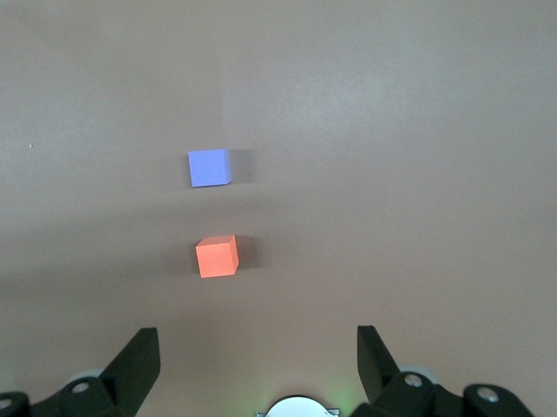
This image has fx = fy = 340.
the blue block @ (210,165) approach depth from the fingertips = 42.3 centimeters
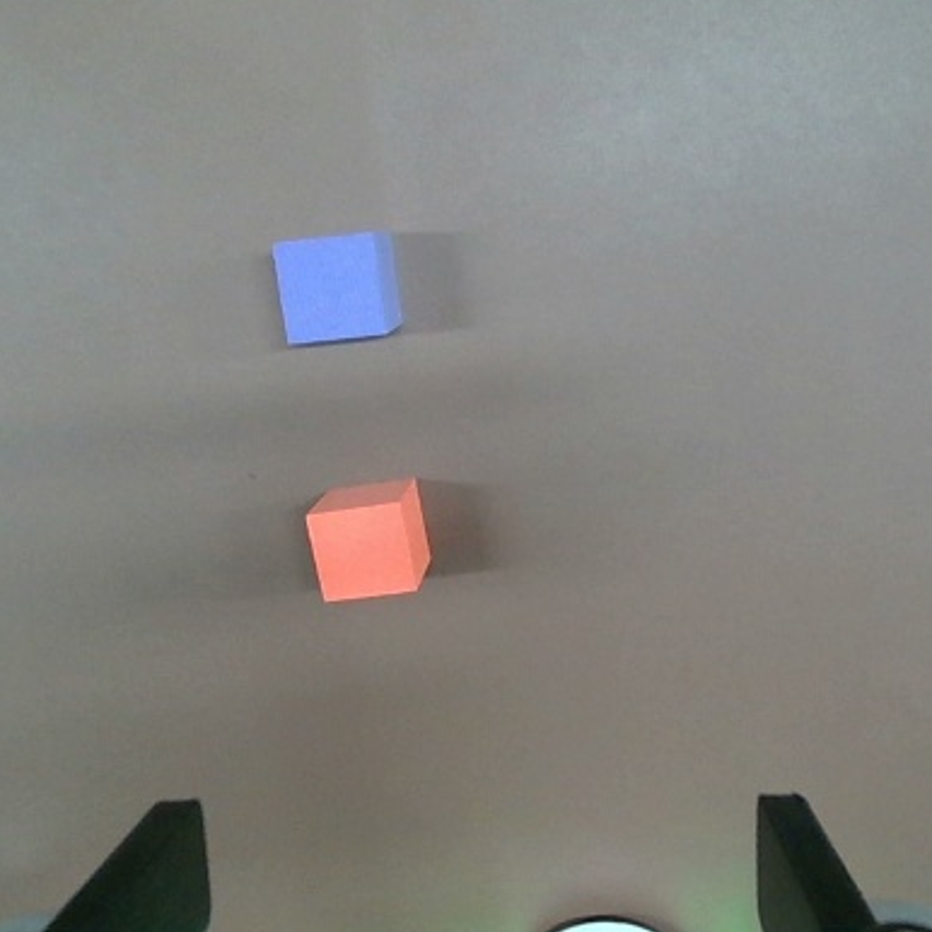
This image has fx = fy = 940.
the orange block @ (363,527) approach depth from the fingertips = 43.0 centimeters
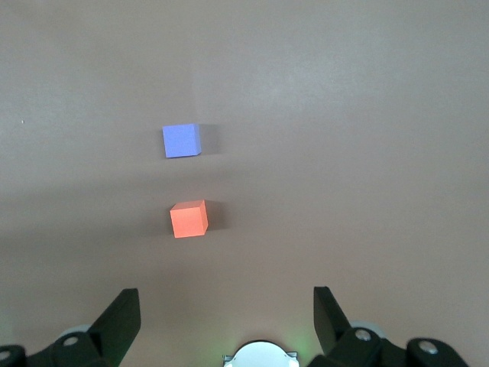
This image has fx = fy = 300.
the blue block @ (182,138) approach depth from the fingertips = 41.9 centimeters
